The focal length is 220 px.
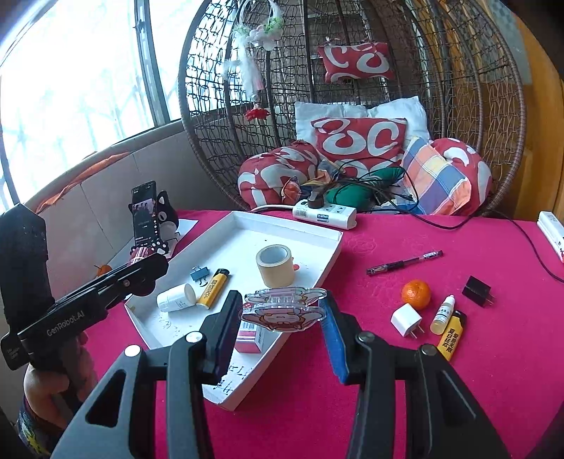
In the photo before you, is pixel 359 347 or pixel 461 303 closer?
pixel 359 347

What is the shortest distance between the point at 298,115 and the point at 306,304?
0.91 m

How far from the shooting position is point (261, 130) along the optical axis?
77.7cm

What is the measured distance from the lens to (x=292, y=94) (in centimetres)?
81.2

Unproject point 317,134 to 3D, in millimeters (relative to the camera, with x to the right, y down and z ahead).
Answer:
(146, -404, 769)

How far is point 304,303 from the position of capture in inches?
4.30

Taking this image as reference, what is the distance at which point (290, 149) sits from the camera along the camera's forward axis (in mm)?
675

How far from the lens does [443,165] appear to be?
0.39 meters

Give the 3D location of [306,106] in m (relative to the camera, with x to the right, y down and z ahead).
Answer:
(0.117, -0.568, 0.811)

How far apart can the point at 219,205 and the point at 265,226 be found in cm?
54.5

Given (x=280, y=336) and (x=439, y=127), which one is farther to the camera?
(x=439, y=127)

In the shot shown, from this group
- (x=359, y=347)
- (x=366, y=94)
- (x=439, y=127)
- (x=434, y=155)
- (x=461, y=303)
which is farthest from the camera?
(x=366, y=94)

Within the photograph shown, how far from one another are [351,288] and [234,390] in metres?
0.21

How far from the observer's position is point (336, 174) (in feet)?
2.28

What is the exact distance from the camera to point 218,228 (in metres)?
0.44

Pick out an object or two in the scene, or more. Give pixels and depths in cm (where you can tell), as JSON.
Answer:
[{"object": "yellow lighter", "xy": [213, 288], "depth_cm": 32.5}, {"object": "tape roll", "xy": [275, 265], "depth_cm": 29.4}, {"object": "black adapter", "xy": [475, 291]}, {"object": "blue binder clip", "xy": [199, 274], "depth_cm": 36.2}, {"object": "power strip", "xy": [324, 214], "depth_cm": 41.4}, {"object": "white bottle", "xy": [176, 298], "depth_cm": 29.1}]

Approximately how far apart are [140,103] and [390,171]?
1.01 meters

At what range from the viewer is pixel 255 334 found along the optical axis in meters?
0.23
